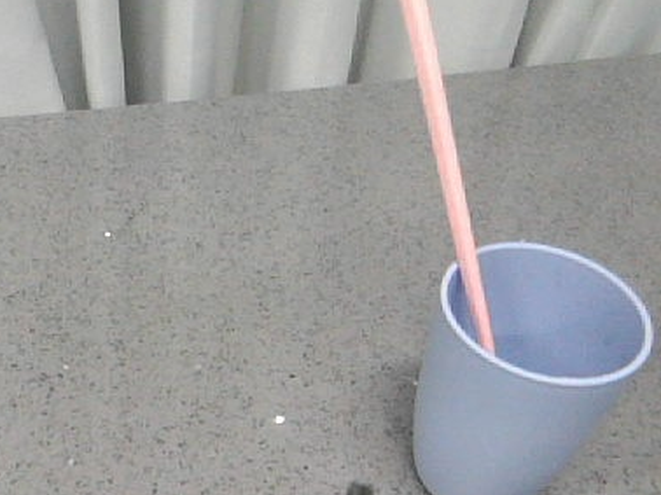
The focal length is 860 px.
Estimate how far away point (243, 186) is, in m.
0.553
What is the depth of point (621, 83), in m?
0.673
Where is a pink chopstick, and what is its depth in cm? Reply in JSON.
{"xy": [462, 224], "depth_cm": 32.6}
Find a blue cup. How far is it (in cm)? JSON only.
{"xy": [500, 420], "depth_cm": 32.0}
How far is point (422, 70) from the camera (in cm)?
30.3
